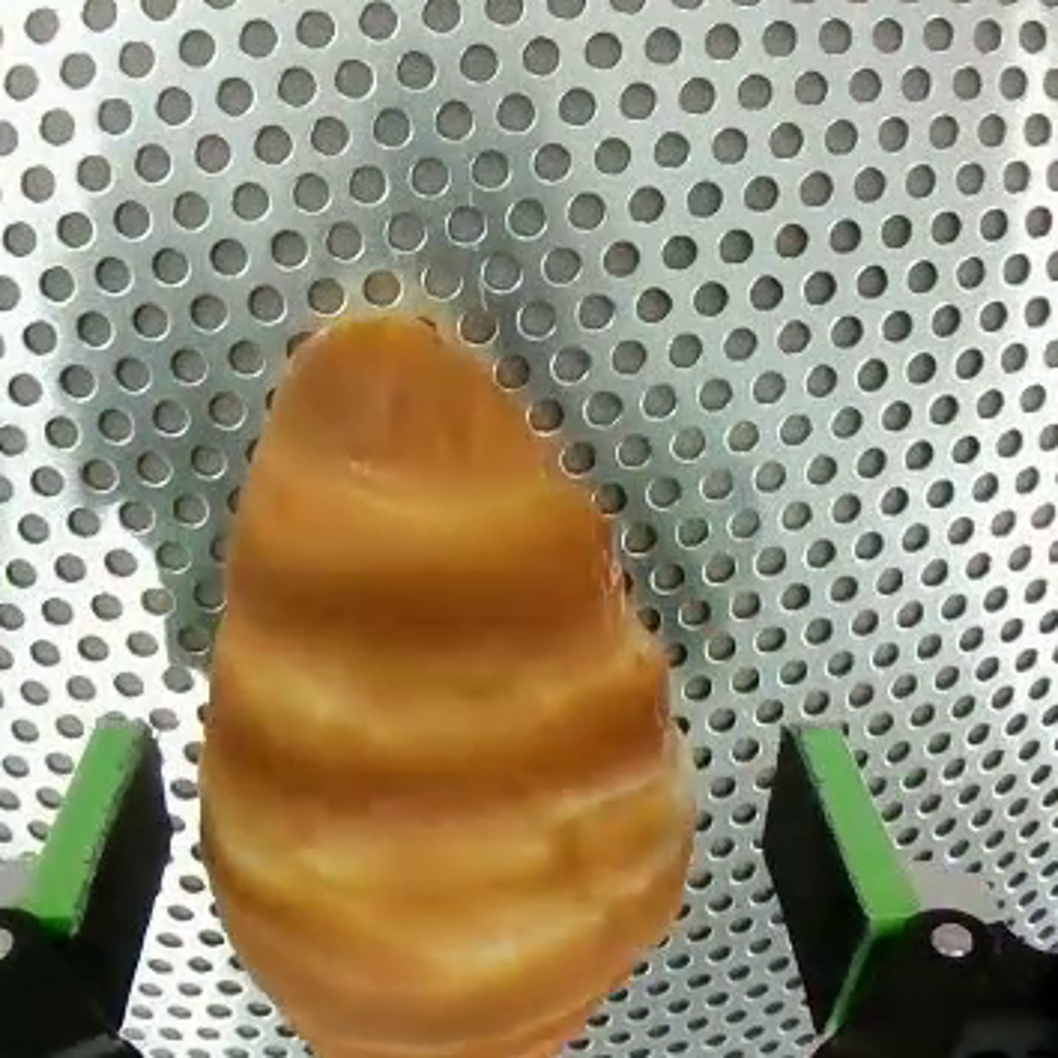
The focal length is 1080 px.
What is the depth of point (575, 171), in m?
0.140
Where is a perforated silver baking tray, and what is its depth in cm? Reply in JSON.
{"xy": [868, 121], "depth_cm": 13.9}
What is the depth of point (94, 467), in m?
0.149
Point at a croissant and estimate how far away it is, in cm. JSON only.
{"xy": [449, 793], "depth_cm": 12.0}
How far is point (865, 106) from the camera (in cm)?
13.8
